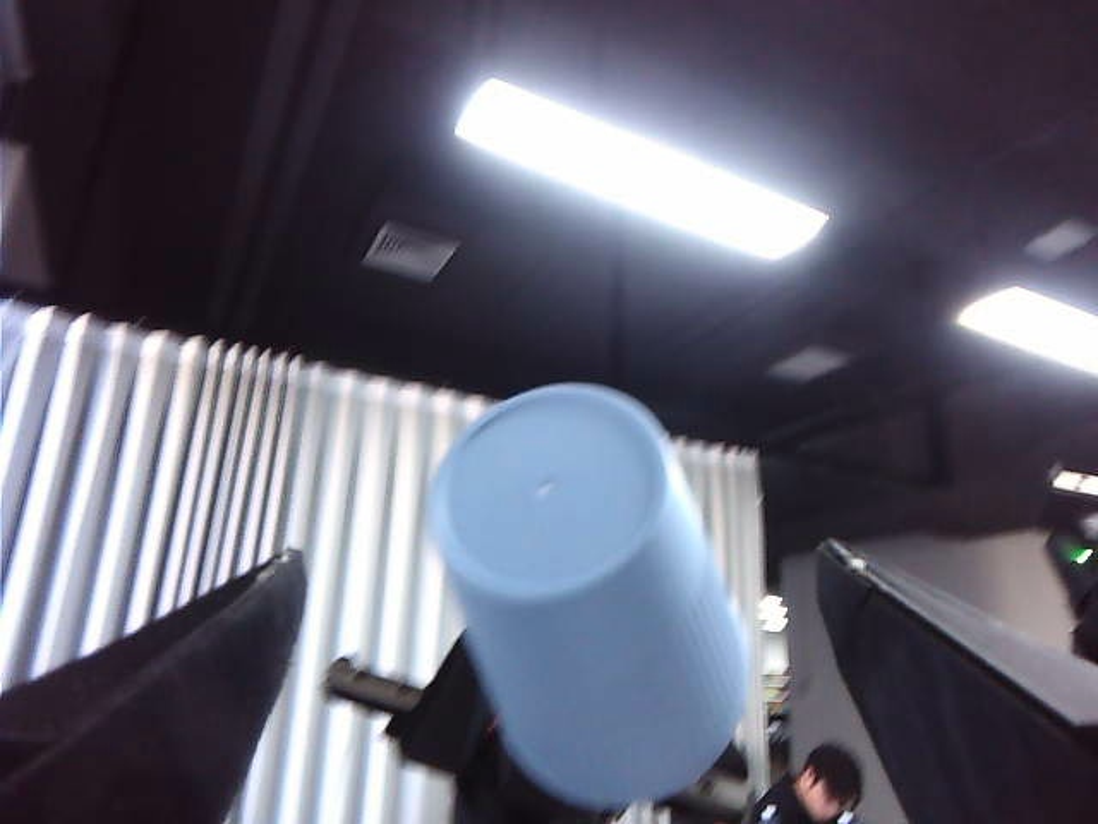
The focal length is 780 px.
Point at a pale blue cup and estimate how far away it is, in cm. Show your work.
Position in the image: (608, 636)
Edges: (468, 641), (710, 552)
Size in the image = √((710 - 468)² + (641 - 552)²) = 258 px
Actual size ≈ 5.6 cm
Distance = focal length · actual size / size in the image = 780 · 5.6 / 258 = 16.9 cm
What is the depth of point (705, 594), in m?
0.168
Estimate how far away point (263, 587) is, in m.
0.115
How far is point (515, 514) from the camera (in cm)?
16.6
